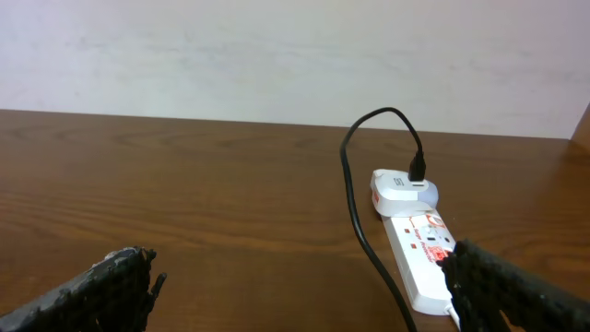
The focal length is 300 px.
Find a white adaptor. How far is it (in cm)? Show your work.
Position in the image: (404, 198)
Edge pixels: (395, 170), (448, 313)
Apparent span = sqrt((448 - 395)^2 + (313 - 170)^2) = 153 px
True span: about 15.4 cm
Distance = focal length * true span / apparent span = 300 * 15.4 / 153 = 30.2 cm
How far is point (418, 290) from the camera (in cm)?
26.2
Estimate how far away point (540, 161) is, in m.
0.52
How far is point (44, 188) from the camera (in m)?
0.41
